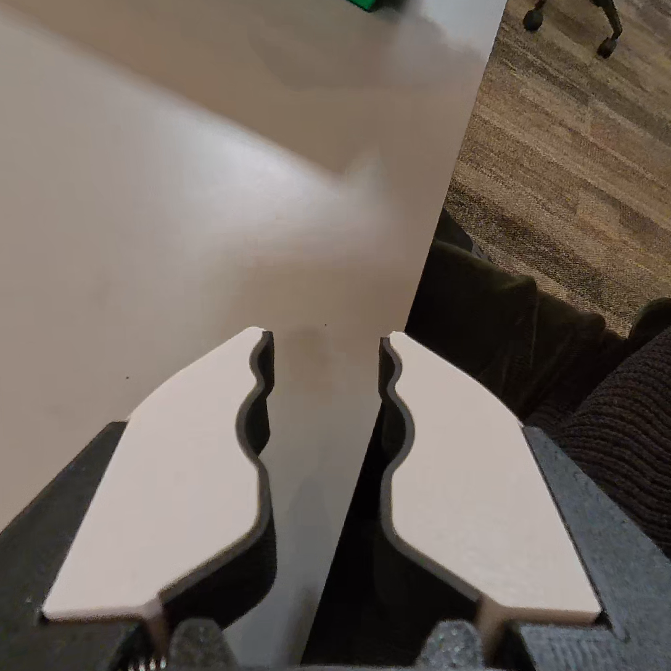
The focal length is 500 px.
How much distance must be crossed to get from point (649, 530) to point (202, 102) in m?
0.267

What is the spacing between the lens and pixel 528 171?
1.596m

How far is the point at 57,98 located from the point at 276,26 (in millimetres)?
129

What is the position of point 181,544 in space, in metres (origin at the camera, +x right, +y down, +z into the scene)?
(-0.022, 0.030, 0.069)

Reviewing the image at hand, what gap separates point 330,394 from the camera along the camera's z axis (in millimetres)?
188

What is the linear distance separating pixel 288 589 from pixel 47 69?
224 mm

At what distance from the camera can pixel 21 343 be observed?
158 millimetres

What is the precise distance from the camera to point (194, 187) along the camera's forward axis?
0.211 m

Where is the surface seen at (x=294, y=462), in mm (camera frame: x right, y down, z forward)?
(-15, 45, 171)

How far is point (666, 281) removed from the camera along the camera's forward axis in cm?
158.6

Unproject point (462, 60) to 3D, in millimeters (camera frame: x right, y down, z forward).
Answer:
(81, -174, 333)

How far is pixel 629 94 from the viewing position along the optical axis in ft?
6.836

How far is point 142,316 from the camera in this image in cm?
17.7

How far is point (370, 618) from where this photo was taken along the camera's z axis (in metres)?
0.163

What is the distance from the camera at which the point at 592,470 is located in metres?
0.224
